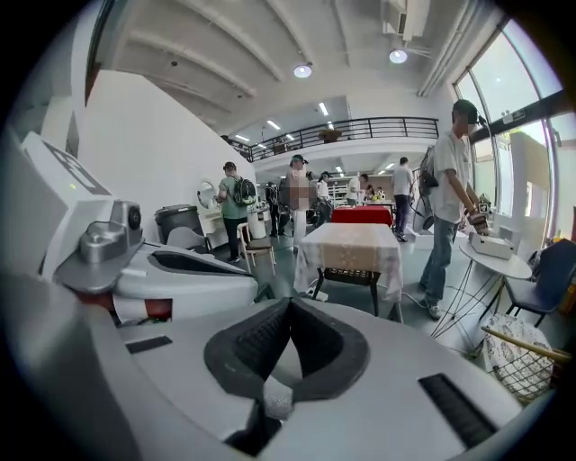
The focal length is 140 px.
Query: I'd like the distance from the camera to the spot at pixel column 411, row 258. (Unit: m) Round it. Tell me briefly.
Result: It's roughly 1.7 m from the lens.
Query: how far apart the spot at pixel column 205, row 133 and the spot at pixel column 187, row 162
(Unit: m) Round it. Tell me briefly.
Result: 0.9 m or so.
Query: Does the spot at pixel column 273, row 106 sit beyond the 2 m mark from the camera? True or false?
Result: true
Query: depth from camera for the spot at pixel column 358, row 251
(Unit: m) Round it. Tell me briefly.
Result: It's roughly 0.8 m from the lens.
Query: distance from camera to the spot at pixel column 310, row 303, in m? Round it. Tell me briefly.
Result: Close to 0.1 m.
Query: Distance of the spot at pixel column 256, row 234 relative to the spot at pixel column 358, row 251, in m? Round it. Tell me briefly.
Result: I'd say 3.0 m.
